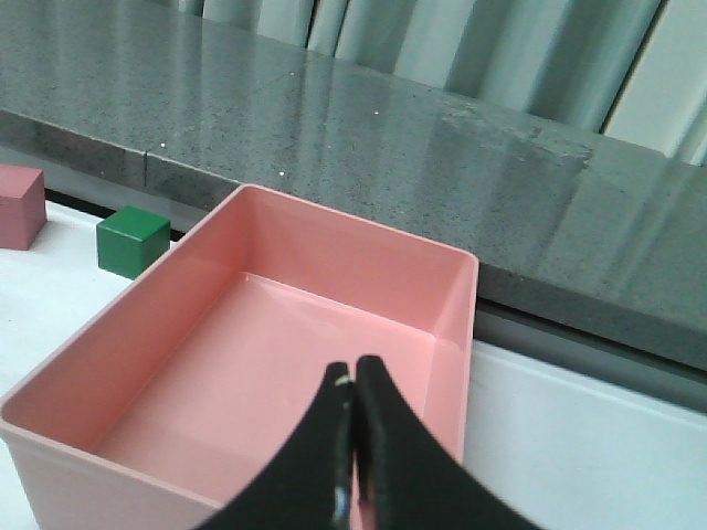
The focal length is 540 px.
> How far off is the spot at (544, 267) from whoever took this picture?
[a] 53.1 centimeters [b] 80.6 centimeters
a
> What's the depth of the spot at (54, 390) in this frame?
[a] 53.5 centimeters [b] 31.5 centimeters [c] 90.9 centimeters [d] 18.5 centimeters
b
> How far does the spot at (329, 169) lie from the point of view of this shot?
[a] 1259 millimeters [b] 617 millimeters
b
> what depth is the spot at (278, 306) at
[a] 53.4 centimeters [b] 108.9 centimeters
a
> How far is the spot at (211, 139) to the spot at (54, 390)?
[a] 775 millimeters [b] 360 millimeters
b
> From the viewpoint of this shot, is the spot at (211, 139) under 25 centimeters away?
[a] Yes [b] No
b
